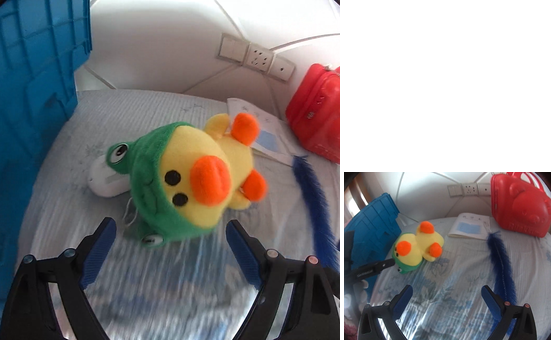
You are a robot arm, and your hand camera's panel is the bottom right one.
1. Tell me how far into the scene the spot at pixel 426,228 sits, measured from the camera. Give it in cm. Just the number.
23.5
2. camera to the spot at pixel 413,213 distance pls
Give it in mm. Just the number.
555
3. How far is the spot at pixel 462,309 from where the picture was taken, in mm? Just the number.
168
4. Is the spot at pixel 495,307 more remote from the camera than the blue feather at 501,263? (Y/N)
N
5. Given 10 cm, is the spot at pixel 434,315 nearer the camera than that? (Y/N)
N
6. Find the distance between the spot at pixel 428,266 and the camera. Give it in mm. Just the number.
269
